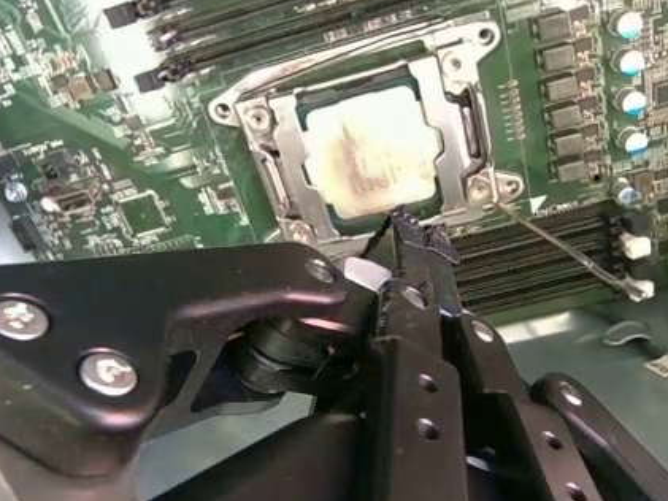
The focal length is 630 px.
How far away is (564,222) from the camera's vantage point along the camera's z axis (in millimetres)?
240

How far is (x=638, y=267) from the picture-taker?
23.1cm

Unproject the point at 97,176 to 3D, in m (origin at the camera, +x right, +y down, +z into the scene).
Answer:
(-0.088, -0.027, 0.241)

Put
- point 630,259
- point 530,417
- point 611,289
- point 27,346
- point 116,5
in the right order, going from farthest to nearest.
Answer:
point 611,289
point 630,259
point 116,5
point 530,417
point 27,346

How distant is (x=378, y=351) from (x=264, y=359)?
2.1 cm

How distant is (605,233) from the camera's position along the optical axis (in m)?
0.240

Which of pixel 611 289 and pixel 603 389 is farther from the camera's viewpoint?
pixel 611 289

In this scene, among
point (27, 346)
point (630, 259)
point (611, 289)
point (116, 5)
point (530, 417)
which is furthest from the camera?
point (611, 289)

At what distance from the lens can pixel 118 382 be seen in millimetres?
70

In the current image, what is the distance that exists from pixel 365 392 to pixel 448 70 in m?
0.149

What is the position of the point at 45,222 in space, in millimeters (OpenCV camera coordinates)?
(-112, -11, 251)

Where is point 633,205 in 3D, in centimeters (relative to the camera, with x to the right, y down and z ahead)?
(11.5, -1.7, 23.6)

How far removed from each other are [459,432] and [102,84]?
0.190 m

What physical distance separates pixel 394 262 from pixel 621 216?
0.409 feet

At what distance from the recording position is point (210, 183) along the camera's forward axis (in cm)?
24.1

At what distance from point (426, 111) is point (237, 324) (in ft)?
0.461

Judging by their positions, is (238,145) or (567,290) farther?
(567,290)

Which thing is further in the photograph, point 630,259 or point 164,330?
point 630,259

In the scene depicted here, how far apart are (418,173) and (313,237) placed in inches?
1.85

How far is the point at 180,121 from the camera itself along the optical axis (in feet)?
0.754

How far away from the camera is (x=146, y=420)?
6.9 centimetres

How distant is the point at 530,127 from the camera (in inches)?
8.88

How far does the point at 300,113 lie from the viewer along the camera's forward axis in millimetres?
220
